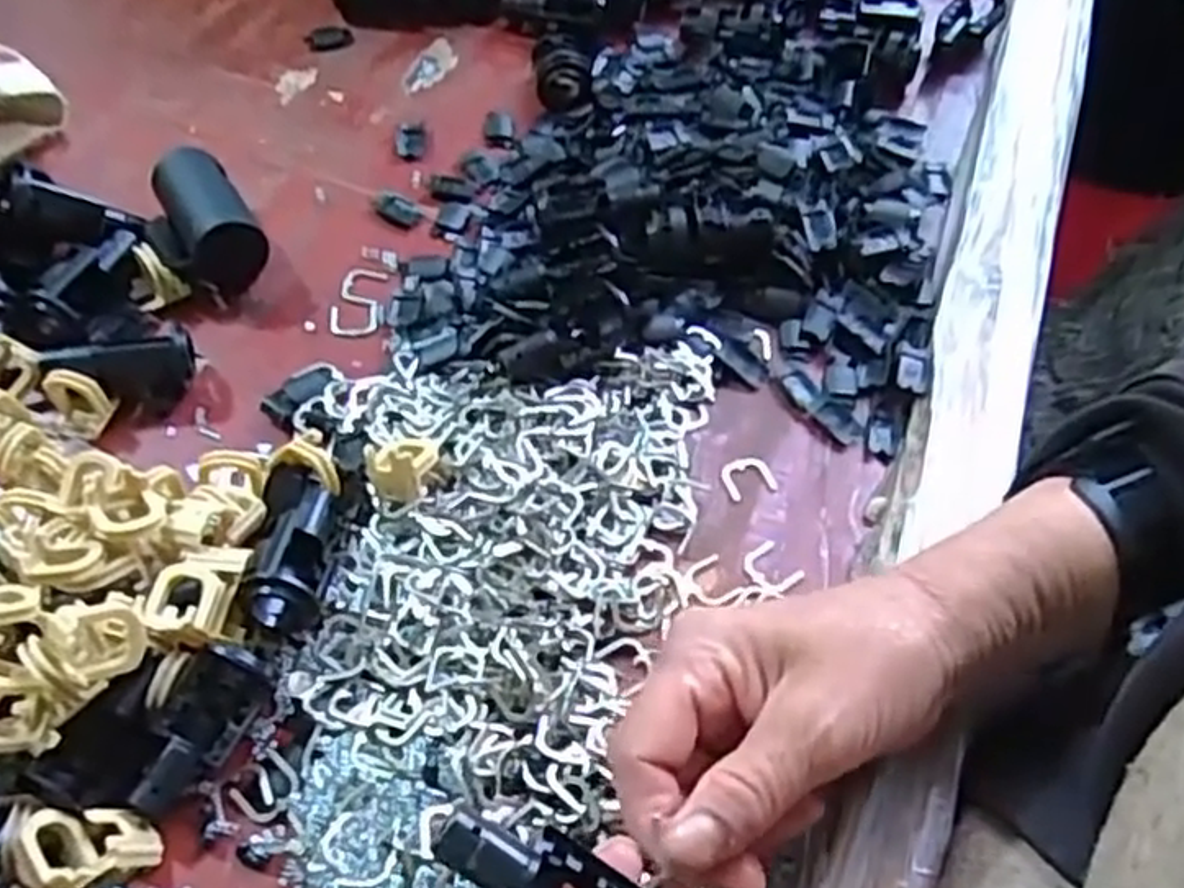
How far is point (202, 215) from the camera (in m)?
0.418
